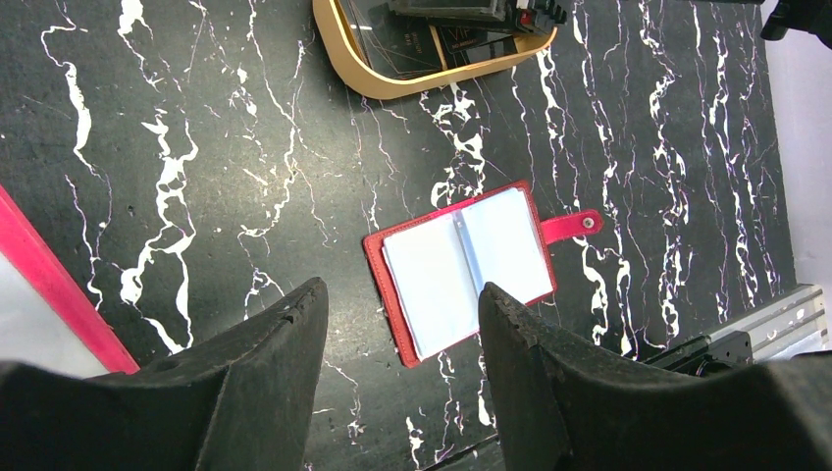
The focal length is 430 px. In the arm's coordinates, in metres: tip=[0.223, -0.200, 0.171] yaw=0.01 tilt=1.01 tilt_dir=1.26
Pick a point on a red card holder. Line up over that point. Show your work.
Red card holder: at (579, 225)
Where the gripper would land: (302, 278)
Gap right in the image ≈ 0.253 m
Gap up in the image ≈ 0.045 m
Image right, in the arm's axes = (cos(yaw), sin(yaw)) = (cos(0.01), sin(0.01)) = (1.000, 0.010)
Image up, in the arm's axes = (-sin(yaw), cos(yaw)) = (-0.010, 1.000)
Move = gap right * image right + gap up * image up = 0.253 * (1.000, 0.010) + 0.045 * (-0.010, 1.000) = (0.253, 0.048) m
Goal = tip + move = (0.223, -0.200) + (0.253, 0.048) = (0.476, -0.152) m
Length of the move = sqrt(0.253^2 + 0.048^2) = 0.258 m
Lined up before the move (within 0.02 m)? 0.258 >= 0.02, so no
